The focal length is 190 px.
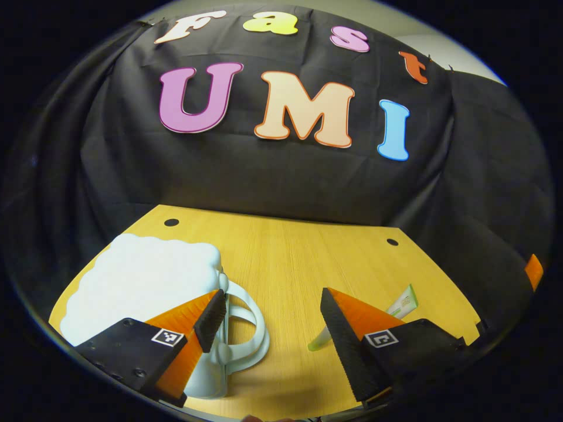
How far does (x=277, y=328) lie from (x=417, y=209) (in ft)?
2.895

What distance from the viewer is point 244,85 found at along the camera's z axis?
19.11 inches

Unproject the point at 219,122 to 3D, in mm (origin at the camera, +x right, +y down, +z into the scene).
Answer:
(-203, -335, 537)

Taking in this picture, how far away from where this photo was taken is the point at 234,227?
60.4 cm

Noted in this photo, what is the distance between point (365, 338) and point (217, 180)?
665mm

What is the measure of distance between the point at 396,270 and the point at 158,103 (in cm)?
102.9

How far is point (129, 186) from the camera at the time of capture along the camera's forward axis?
1.958 feet

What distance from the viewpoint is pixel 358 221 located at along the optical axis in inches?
29.92

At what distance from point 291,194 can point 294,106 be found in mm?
363

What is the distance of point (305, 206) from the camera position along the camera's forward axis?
715 millimetres

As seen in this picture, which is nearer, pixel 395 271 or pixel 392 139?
pixel 395 271

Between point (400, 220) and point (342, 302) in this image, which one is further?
point (400, 220)

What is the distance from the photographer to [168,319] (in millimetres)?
81

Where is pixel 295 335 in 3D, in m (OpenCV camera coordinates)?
(0.028, 0.252, 0.265)

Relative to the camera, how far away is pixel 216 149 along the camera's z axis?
58.5 cm

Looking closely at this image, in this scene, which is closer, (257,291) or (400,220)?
(257,291)

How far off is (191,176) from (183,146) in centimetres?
12.9

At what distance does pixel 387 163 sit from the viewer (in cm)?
65.8

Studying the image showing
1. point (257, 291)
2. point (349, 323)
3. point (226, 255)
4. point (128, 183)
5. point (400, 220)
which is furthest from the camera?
point (400, 220)

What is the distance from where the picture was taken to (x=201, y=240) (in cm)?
50.6

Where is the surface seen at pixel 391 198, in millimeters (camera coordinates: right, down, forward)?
(484, -65, 723)

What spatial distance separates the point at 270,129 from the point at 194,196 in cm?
39.2

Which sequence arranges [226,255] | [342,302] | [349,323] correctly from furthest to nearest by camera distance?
[226,255]
[342,302]
[349,323]
